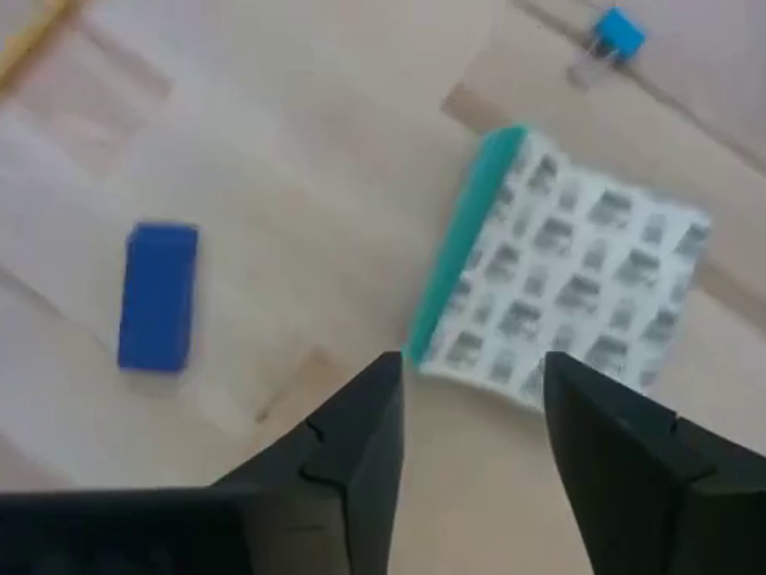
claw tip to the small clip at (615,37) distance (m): 0.123
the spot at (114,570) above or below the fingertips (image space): below
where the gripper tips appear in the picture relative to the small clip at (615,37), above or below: below
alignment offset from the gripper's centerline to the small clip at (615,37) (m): 0.047 to the right and 0.072 up
